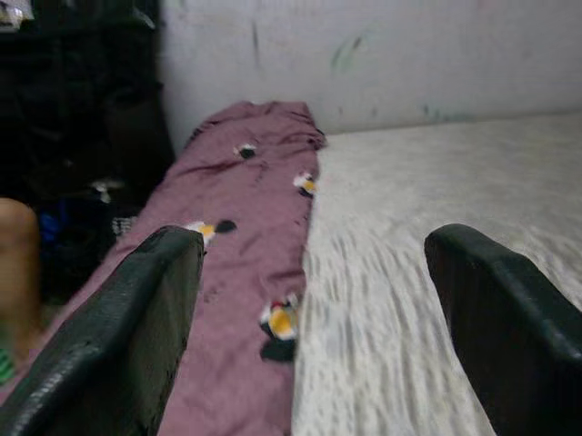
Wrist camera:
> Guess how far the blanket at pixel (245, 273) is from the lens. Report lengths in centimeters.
65.7cm or so.
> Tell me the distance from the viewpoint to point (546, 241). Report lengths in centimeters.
Roughly 65.8cm.
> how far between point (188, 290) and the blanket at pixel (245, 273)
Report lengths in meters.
It comes to 0.575m.
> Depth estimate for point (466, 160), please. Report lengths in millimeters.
Approximately 990mm.
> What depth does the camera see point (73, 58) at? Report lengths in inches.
Around 37.1in.
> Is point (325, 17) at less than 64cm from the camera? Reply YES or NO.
NO
